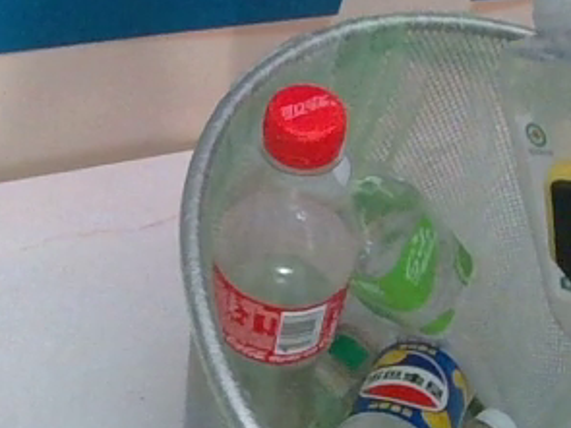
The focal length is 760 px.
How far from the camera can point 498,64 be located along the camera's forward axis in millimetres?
373

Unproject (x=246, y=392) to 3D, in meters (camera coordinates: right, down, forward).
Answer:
(-0.012, 0.053, 0.236)

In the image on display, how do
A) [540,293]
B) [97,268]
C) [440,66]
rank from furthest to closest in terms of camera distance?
1. [97,268]
2. [540,293]
3. [440,66]

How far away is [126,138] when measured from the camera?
24.07 inches

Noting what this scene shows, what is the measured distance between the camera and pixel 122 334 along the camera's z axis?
535 mm

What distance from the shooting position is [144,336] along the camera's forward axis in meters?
0.538

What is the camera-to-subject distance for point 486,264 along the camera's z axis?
446 millimetres

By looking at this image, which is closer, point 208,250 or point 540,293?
point 208,250

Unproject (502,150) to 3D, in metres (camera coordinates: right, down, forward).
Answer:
(0.113, -0.034, 0.403)

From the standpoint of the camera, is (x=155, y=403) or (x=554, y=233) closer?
(x=554, y=233)

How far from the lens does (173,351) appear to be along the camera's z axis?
536 millimetres

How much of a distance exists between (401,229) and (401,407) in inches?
3.56

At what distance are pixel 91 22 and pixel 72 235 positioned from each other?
0.541 feet

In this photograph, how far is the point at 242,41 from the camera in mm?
570

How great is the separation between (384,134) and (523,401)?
194mm

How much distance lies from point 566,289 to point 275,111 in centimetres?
13.8

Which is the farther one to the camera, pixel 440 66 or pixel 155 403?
pixel 155 403

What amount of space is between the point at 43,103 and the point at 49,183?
0.244 ft

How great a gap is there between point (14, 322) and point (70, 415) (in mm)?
77

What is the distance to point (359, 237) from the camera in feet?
1.084

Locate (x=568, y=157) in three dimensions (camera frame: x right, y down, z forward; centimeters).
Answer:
(11.1, -2.3, 30.5)

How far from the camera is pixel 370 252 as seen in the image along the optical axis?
39.7cm

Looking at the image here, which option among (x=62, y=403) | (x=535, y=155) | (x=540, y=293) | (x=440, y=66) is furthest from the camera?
(x=62, y=403)
